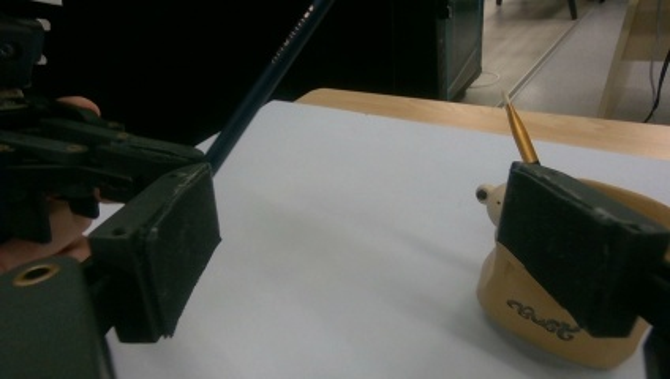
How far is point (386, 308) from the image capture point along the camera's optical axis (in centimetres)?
23.6

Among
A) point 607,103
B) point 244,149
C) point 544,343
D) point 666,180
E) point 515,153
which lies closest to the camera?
point 544,343

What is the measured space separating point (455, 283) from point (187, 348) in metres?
0.20

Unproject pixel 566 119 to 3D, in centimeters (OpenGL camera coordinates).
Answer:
(27.7, 8.4, -40.7)

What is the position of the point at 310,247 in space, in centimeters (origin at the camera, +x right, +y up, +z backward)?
(-2.1, -5.0, -29.8)

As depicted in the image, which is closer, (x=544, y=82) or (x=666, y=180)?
(x=666, y=180)

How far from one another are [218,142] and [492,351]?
7.48 inches

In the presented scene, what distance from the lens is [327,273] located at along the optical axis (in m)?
0.27

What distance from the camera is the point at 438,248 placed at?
0.27m

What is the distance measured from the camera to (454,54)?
164.7 cm

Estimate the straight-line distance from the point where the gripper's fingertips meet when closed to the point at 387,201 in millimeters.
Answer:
216

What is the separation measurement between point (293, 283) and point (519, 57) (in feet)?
8.36

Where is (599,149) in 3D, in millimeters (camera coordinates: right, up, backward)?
(275, 42, -353)

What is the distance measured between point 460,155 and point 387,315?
0.653 feet

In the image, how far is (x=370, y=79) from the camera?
4.739 ft

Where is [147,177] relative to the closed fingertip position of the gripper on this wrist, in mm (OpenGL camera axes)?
(-82, 11, -22)

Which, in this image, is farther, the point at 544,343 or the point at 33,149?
the point at 544,343

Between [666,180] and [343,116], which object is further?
[343,116]

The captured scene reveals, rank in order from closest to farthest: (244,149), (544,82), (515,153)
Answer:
(515,153) → (244,149) → (544,82)

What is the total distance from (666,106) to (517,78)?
2.317 ft

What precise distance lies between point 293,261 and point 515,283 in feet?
0.56

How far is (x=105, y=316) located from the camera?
6.1 centimetres

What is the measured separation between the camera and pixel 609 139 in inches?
14.24

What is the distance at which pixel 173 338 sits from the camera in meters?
0.25

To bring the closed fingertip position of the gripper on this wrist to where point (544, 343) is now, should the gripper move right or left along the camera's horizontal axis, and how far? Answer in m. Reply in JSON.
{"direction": "right", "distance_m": 0.104}

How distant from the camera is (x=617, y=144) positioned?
35.3 centimetres

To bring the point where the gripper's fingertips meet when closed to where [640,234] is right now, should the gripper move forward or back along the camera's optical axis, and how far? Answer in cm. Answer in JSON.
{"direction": "back", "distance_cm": 5.7}
